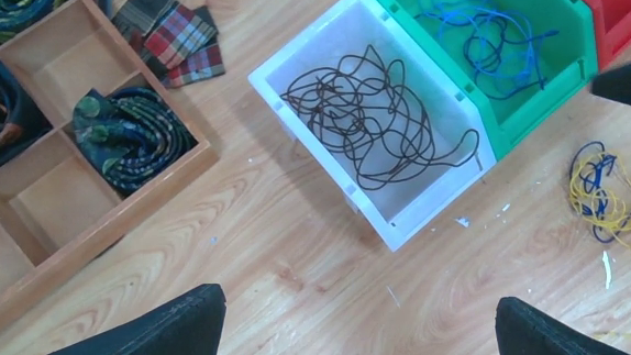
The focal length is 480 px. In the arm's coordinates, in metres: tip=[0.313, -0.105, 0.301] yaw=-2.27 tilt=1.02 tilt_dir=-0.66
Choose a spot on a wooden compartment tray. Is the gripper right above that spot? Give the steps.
Wooden compartment tray: at (52, 159)
Going straight down, the gripper lands at: (377, 306)
Offset right in the picture ≈ -0.290 m
Offset up in the picture ≈ 0.122 m
Picture right, in the arm's axes = (cos(yaw), sin(yaw)) = (cos(-2.27), sin(-2.27)) = (-0.644, -0.765)
Picture up, in the arm's axes = (-sin(yaw), cos(yaw)) = (0.765, -0.644)
Move = offset right × picture right + offset up × picture up = -0.290 × (-0.644, -0.765) + 0.122 × (0.765, -0.644) = (0.280, 0.143) m
Target = tip + move = (0.313, -0.105) + (0.280, 0.143) = (0.593, 0.038) m
Distance to move = √(0.280² + 0.143²) = 0.314 m
Lined up (within 0.02 m)? 0.314 ≥ 0.02, so no
